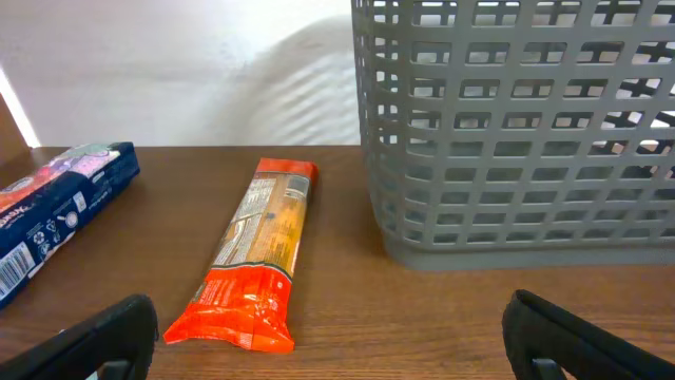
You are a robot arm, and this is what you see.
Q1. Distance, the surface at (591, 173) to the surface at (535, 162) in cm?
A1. 5.7

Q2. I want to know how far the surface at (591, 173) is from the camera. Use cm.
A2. 26.8

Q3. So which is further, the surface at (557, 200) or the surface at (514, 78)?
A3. surface at (557, 200)

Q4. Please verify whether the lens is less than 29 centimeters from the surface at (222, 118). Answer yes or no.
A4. No

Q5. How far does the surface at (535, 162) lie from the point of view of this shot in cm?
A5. 25.2

